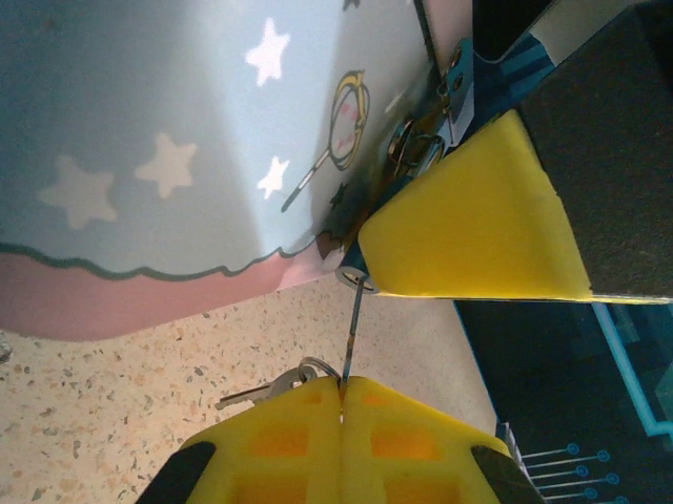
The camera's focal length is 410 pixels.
Question: Pick the farther one: the point at (585, 154) or the point at (83, 404).
Answer: point at (83, 404)

Question: Checking: how far is the point at (456, 410) from my camera right now? Report lengths in cm. Leave out the unit.
Answer: 48.0

Question: Find the distance between the point at (630, 286) and the point at (585, 154). Report lengths in cm. Leave out the unit.
Answer: 2.4

Question: Where along the depth axis is the point at (664, 185), counting from the camera? Report lengths in cm. Leave out the unit.
Answer: 7.1

Question: What's the straight distance from the point at (664, 185) over to the point at (639, 438)? Report lengths in cm. Leave out the unit.
Answer: 76.3

Question: the depth at the point at (630, 286)? Report lengths in cm. Leave out the unit.
Answer: 7.1

Question: Which sits further from the lens, the point at (639, 438) or the point at (571, 200)?
Answer: point at (639, 438)

Question: Find the real distance, not the image one, between the point at (571, 200) and the point at (456, 410). Report lengths in cm. Leave out the unit.
Answer: 46.4

